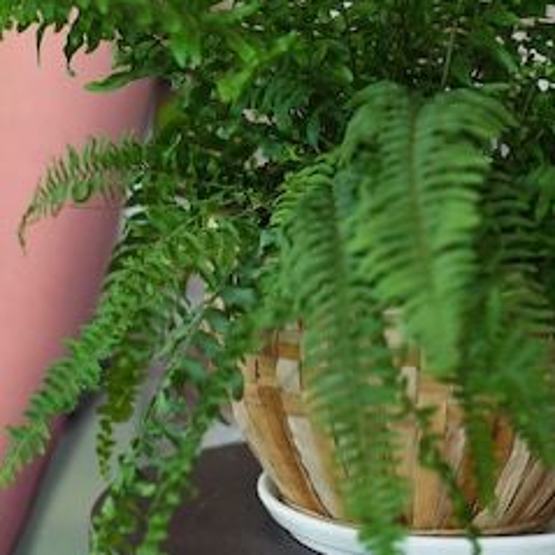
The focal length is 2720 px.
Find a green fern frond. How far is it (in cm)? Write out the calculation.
Location: (419, 205)
Edge pixels: (414, 94), (437, 372)
Size in the image = √((437 − 414)² + (372 − 94)²) = 279 px
Actual size ≈ 11.4 cm
Depth = focal length × actual size ÷ size in the image = 2720 × 11.4 ÷ 279 = 111.1 cm
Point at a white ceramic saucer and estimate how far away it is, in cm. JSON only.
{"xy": [458, 549], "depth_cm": 124.1}
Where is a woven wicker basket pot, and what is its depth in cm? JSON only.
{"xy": [428, 491], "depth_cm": 122.8}
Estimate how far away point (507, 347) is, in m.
1.112
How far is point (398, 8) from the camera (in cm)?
127.5
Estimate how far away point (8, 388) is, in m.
1.486
